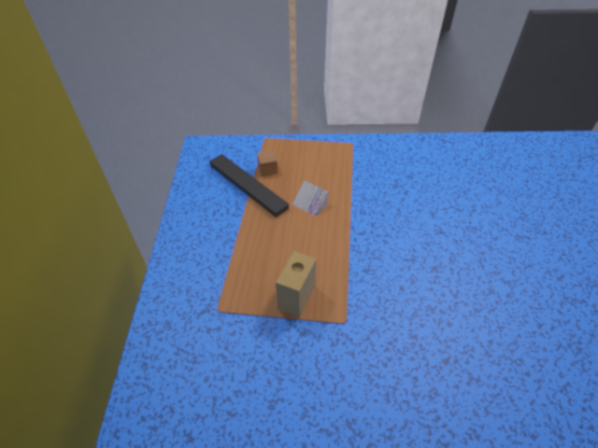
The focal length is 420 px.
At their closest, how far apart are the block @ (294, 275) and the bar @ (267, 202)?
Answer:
Approximately 5.5 inches.
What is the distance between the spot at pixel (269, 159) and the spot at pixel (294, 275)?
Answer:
Approximately 12.5 inches.
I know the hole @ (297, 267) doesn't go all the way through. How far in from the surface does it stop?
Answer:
Approximately 0.3 inches.
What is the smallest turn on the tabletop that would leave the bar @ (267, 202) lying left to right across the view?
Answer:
Approximately 46°.
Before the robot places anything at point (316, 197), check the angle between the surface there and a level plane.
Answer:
Approximately 39°.
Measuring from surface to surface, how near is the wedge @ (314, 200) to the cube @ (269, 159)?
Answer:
Approximately 3.1 inches.
